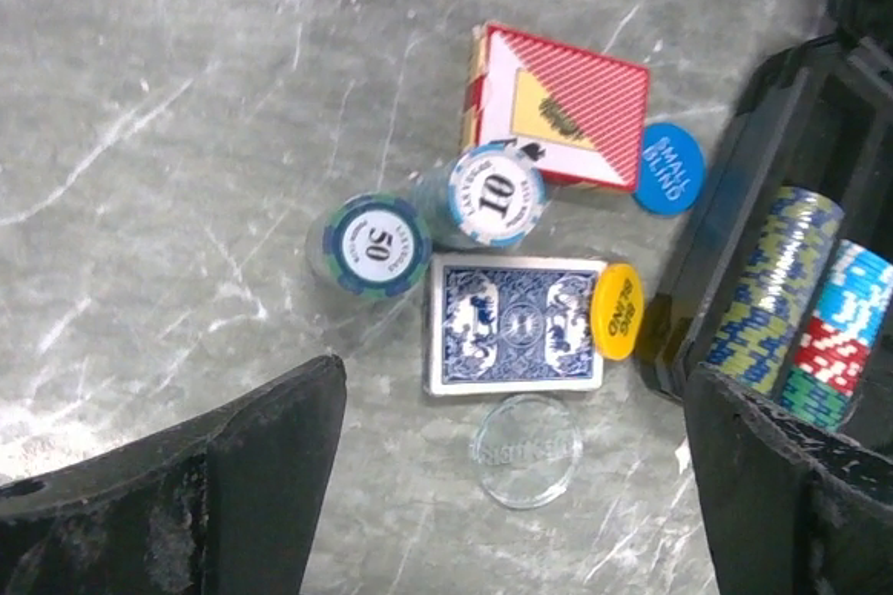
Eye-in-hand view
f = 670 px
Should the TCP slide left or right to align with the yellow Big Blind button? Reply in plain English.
It's right for the yellow Big Blind button.
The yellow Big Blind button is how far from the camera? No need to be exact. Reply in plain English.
Close to 34 cm.
